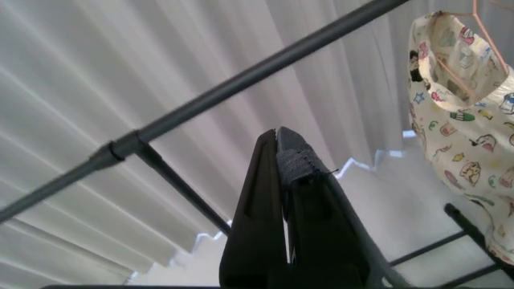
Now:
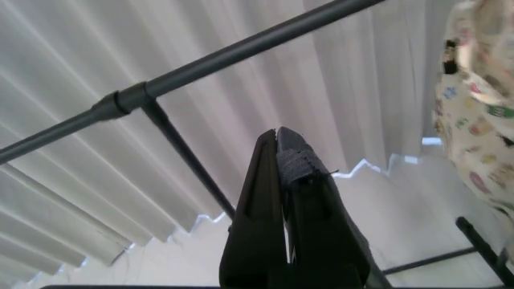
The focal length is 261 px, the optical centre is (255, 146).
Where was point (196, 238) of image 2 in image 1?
[197, 258]
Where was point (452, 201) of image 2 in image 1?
[438, 190]
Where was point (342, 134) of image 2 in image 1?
[327, 138]
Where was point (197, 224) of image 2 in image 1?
[198, 243]
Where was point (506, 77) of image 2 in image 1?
[462, 84]
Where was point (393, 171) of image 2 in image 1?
[380, 166]
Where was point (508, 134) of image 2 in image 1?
[471, 136]
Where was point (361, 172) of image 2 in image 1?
[349, 171]
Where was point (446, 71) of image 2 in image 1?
[413, 79]
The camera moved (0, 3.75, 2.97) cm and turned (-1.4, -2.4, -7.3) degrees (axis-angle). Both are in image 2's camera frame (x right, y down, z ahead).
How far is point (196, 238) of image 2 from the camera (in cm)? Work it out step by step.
Match in image 1: (197, 258)
Lens distortion: small
Without the rotation = (197, 258) rotated by (1.4, 2.4, 7.3) degrees = (196, 242)
Shift in y = 242 - 238 = 4 px, too small to triangulate
Depth ~ 153.1 cm
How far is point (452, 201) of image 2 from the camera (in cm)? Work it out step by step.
Match in image 1: (438, 190)
Lens distortion: small
Without the rotation = (438, 190) rotated by (1.4, 2.4, 7.3) degrees = (447, 209)
Shift in y = 209 - 201 = 8 px, too small to triangulate
Depth ~ 115.7 cm
